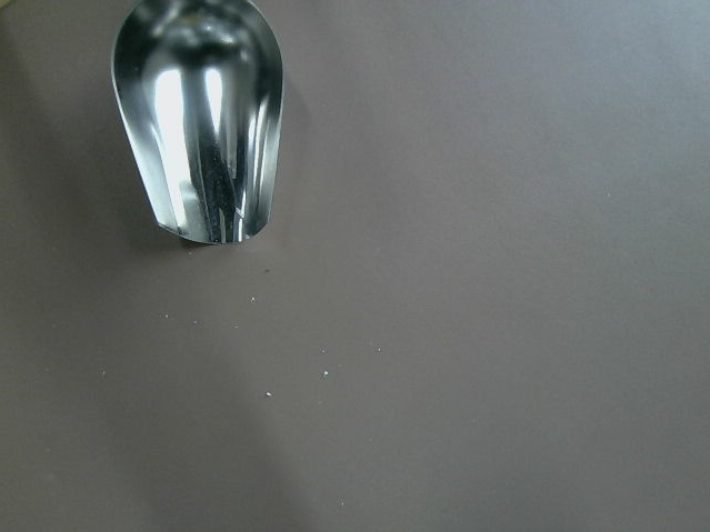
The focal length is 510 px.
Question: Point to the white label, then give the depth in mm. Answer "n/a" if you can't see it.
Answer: n/a

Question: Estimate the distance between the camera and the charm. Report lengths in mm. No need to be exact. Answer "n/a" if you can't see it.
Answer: n/a

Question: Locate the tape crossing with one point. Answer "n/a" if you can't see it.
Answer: n/a

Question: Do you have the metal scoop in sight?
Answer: Yes.

